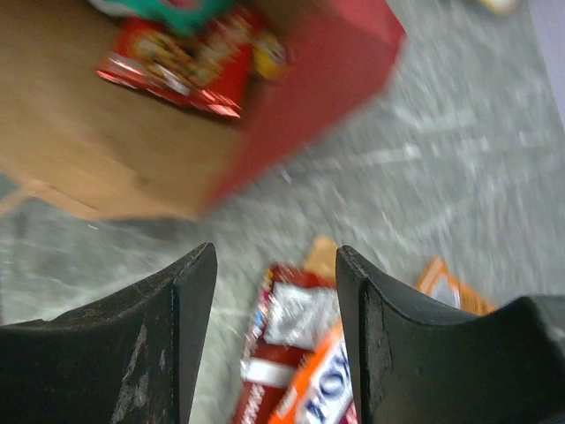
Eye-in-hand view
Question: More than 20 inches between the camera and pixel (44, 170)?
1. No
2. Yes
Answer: 1. No

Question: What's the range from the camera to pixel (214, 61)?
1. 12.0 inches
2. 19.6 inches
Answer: 1. 12.0 inches

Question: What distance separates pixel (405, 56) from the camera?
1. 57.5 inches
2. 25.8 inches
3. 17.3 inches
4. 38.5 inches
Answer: 3. 17.3 inches

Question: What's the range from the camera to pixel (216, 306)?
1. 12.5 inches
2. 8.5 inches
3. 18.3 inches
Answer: 1. 12.5 inches

